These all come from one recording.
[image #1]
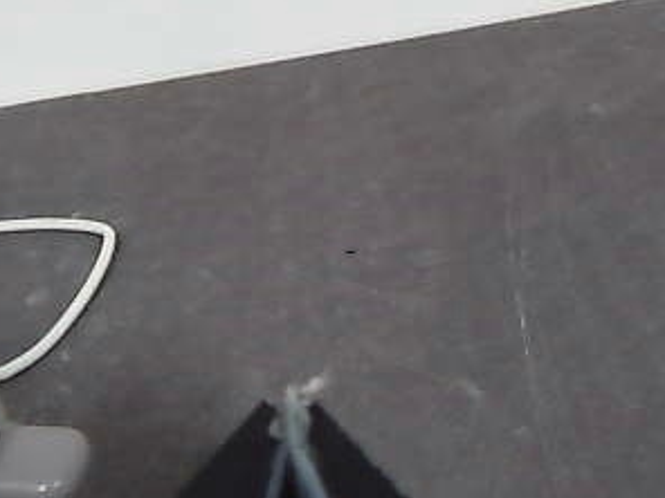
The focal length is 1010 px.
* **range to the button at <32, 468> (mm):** 295
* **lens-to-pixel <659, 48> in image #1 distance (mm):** 740
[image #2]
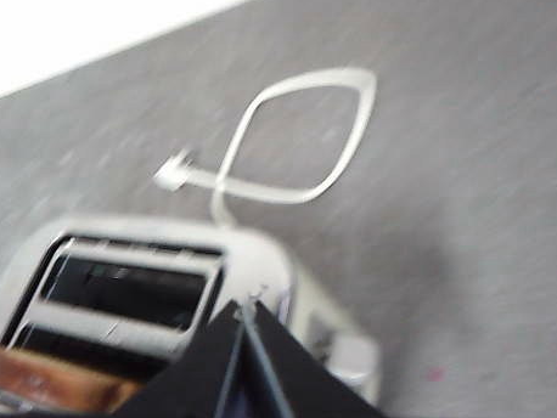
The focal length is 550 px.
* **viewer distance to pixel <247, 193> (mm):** 592
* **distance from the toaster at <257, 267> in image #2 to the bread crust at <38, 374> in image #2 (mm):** 137
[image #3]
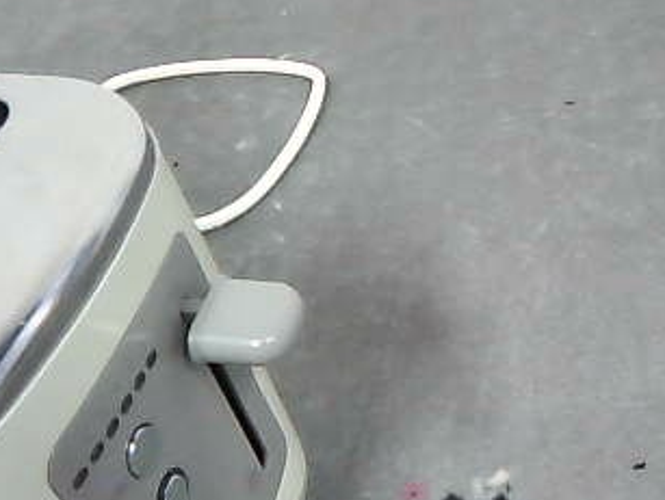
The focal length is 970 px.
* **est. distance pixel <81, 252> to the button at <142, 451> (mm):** 56
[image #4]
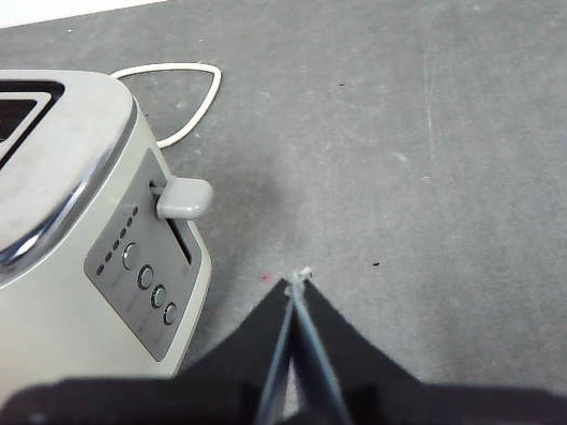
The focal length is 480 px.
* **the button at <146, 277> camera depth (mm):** 277
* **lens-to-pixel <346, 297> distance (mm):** 364
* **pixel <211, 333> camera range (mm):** 364
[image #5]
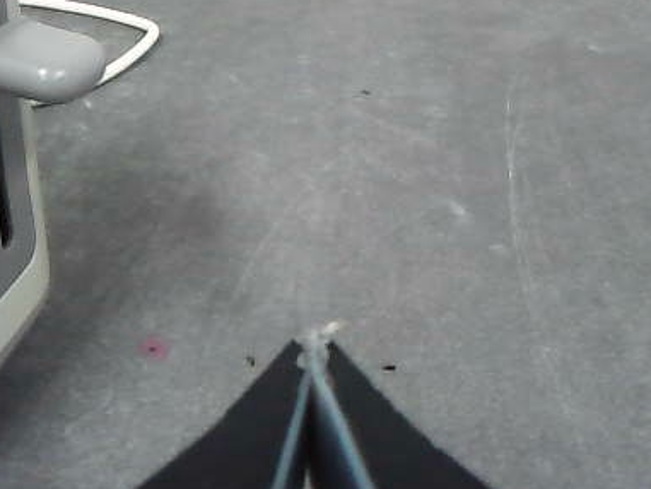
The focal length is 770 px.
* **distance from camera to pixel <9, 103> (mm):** 217
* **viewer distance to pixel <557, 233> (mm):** 379
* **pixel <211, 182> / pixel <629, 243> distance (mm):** 208
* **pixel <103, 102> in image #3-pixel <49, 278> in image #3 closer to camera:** pixel <49, 278> in image #3
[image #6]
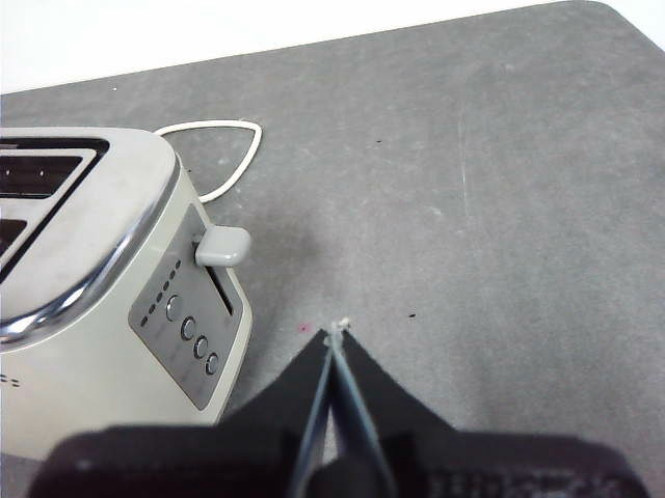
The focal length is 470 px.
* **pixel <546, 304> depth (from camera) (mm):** 368
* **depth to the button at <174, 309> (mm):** 257
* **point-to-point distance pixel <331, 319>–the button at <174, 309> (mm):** 156
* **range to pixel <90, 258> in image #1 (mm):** 610
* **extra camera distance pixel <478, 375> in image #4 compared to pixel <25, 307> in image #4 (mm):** 96
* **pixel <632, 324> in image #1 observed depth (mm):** 505
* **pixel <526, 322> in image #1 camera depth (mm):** 516
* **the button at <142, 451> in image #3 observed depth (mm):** 265
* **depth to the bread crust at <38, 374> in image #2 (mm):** 305
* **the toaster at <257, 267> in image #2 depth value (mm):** 310
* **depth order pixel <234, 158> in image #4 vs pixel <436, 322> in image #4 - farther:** pixel <234, 158> in image #4
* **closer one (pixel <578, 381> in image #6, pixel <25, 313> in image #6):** pixel <25, 313> in image #6
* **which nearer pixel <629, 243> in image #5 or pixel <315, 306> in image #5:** pixel <315, 306> in image #5
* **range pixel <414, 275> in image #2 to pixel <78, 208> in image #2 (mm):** 461
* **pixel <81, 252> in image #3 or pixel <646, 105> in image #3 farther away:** pixel <646, 105> in image #3
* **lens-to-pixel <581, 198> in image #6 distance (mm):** 437
